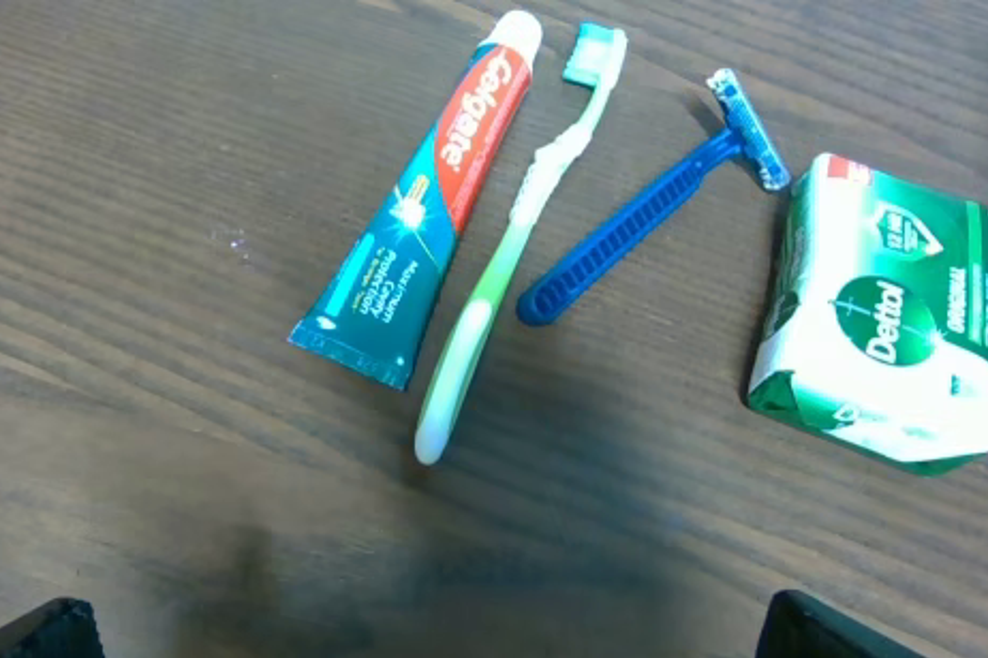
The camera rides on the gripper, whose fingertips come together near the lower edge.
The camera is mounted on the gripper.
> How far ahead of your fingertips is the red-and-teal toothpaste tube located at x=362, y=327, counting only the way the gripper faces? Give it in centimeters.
10.8 centimeters.
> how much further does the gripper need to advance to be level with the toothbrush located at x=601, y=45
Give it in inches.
8.4 inches.
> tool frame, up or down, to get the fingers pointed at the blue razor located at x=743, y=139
Up.
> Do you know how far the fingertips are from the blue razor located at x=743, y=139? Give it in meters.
0.213 meters.
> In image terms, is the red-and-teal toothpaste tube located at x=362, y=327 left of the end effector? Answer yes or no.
Yes.
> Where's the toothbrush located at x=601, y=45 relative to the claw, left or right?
Right.
